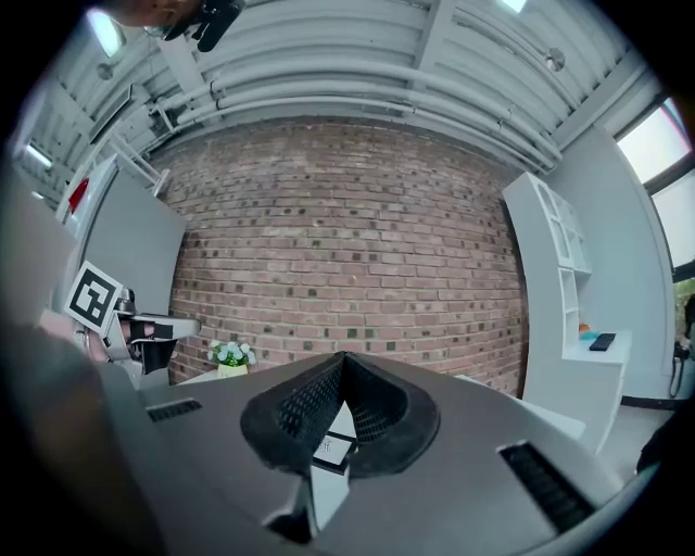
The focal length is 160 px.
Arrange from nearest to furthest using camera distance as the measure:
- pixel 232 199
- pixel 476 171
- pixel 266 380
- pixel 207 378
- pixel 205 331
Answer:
pixel 266 380 < pixel 207 378 < pixel 205 331 < pixel 232 199 < pixel 476 171

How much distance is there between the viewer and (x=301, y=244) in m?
0.757

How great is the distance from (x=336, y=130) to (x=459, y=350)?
156.9 centimetres

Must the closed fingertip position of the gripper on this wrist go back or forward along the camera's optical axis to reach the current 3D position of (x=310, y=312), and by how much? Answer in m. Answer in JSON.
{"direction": "forward", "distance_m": 0.593}

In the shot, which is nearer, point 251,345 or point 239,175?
point 251,345

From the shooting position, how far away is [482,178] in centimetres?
95.2

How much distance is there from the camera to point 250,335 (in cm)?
66.0

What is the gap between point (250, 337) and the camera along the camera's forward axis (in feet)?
2.159

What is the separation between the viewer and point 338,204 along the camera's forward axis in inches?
31.98

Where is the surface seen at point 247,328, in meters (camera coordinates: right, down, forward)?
(-0.464, 0.241, 0.665)

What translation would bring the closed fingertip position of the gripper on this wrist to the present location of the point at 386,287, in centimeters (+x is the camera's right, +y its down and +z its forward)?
(18.0, -0.2, 63.5)

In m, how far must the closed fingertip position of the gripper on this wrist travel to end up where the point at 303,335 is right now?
0.635

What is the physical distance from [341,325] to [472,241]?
880mm

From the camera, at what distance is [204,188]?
797 millimetres

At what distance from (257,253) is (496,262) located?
1.358 meters

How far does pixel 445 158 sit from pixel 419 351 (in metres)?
1.314

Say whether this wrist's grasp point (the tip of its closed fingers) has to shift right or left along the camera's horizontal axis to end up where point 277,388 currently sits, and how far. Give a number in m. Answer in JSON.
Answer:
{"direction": "left", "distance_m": 0.025}

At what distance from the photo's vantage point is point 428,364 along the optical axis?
0.677m

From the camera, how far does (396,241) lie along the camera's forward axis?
0.790 meters

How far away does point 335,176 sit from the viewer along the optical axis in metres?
0.849

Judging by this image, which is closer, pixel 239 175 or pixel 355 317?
pixel 355 317

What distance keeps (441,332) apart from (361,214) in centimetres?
71.1

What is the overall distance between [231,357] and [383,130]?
1624 mm

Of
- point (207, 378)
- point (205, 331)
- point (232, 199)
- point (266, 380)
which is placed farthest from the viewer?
point (232, 199)

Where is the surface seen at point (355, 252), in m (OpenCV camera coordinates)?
(0.034, -0.111, 0.766)

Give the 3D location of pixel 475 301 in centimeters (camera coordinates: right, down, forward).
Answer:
(68.2, 13.7, 75.3)

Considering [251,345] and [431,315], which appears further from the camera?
[431,315]
